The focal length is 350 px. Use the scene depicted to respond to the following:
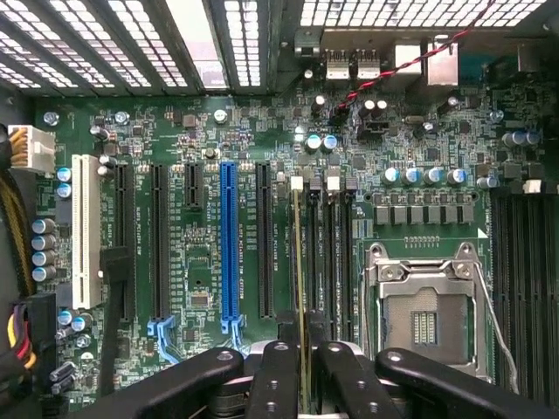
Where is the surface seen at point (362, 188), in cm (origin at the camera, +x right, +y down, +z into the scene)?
(5.2, -1.6, 21.1)

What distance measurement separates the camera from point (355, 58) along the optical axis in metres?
0.199

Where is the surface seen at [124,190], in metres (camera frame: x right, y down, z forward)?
(-0.089, -0.013, 0.197)

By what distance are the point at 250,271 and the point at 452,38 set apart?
0.170m

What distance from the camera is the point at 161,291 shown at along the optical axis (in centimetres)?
19.5

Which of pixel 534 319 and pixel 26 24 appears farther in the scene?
pixel 534 319

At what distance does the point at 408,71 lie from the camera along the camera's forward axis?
18.5 centimetres

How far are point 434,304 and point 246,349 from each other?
117mm

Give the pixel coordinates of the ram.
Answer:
(299, 262)

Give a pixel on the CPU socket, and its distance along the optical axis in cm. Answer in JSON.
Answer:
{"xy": [424, 314], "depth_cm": 20.8}

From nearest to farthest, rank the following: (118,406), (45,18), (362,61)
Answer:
(118,406)
(45,18)
(362,61)

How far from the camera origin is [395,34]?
7.03 inches

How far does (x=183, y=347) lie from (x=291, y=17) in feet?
0.625

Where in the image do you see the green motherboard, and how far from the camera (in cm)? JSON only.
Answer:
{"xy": [419, 175], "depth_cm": 21.2}

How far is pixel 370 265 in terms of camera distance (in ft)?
0.684

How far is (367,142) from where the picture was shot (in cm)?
21.2

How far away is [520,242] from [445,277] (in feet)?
0.175

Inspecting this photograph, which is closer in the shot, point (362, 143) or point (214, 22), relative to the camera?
point (214, 22)

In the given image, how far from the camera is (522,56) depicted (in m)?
0.191

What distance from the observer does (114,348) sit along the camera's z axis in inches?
7.74
